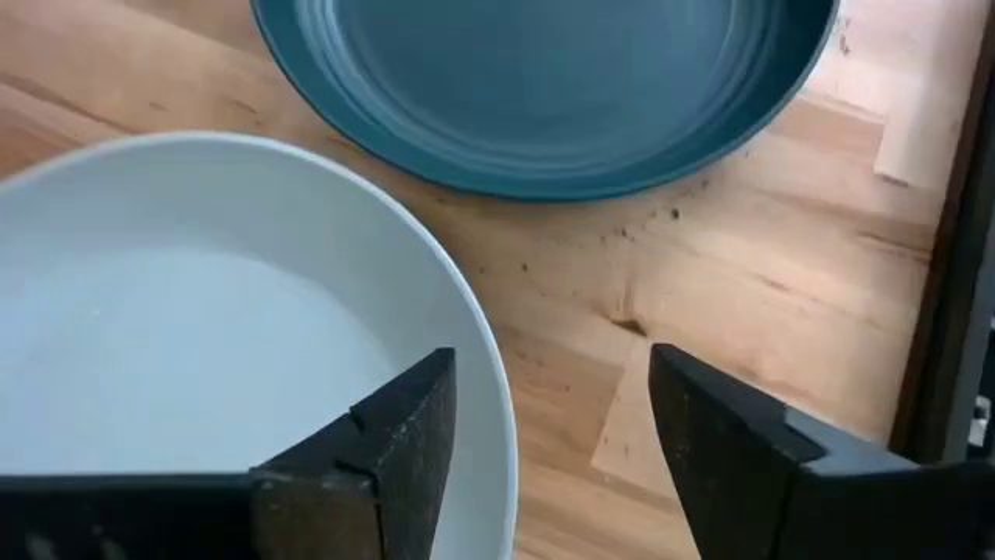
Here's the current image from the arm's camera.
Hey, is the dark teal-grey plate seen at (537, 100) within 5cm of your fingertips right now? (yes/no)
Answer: no
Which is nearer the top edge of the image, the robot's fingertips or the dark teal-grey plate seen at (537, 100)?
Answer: the dark teal-grey plate seen at (537, 100)
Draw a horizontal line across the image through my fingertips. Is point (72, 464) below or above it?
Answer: below
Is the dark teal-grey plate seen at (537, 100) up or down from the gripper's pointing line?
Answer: up
